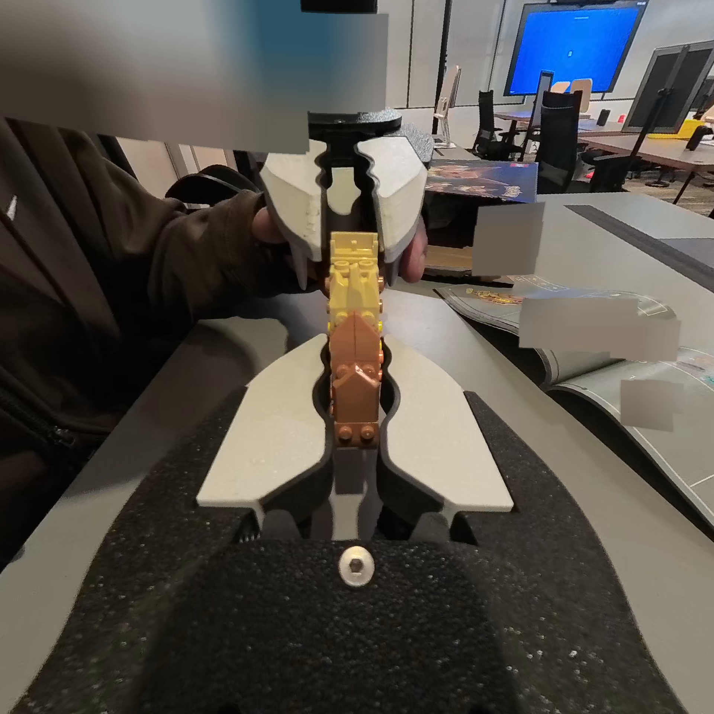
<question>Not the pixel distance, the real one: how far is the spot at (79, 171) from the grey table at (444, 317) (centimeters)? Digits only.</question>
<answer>35.3</answer>
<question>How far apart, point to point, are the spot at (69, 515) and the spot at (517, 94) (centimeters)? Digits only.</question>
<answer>658.7</answer>
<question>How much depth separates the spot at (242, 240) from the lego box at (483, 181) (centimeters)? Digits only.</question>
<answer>18.3</answer>
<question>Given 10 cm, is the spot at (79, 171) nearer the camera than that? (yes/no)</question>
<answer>No</answer>
